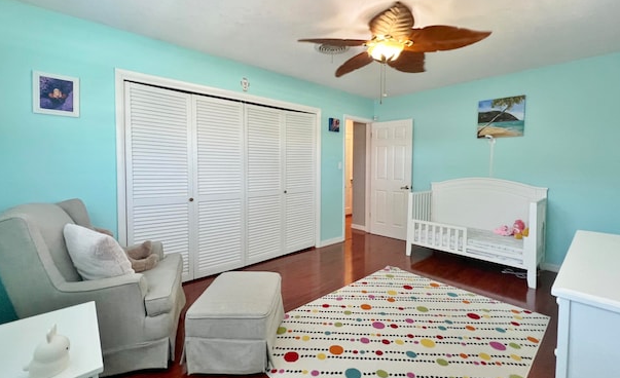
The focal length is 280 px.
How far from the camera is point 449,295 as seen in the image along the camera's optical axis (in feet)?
8.56

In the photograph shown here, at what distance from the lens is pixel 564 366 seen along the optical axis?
36.8 inches

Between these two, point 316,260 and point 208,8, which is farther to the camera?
point 316,260

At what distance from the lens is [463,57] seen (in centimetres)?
293

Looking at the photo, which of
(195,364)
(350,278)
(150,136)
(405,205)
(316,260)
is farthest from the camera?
(405,205)

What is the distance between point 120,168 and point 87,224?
1.79ft

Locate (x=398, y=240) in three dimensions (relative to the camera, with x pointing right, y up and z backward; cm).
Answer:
(146, -86, -458)

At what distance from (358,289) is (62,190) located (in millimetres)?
2628

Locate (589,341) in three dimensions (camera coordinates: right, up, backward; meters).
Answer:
(0.91, -0.49, -0.90)

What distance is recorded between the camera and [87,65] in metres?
2.19

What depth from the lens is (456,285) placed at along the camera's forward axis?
2.85 m

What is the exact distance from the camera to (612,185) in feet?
9.50

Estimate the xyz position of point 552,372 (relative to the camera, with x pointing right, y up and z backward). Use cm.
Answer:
(141, -107, -162)

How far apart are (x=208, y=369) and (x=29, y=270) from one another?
108 centimetres

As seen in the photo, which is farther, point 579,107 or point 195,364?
point 579,107

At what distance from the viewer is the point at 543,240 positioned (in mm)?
3223

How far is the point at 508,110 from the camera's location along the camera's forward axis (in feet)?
11.6

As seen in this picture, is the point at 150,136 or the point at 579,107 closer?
the point at 150,136

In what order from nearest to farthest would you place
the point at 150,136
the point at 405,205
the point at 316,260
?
the point at 150,136
the point at 316,260
the point at 405,205

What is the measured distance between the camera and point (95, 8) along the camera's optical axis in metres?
2.02

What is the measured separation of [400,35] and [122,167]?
245 centimetres

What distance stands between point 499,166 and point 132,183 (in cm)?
421

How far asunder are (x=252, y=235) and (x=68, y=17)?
2.49m
